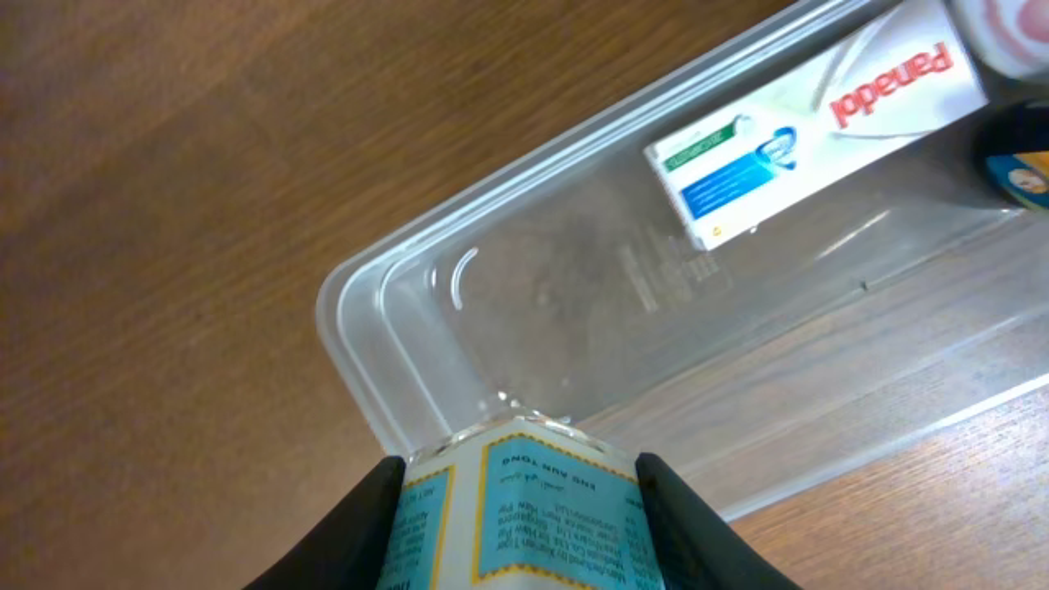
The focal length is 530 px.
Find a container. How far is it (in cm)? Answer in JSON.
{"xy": [766, 358], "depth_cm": 26.3}
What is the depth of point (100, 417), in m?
0.30
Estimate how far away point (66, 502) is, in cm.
30.8
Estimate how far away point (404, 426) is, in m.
0.28
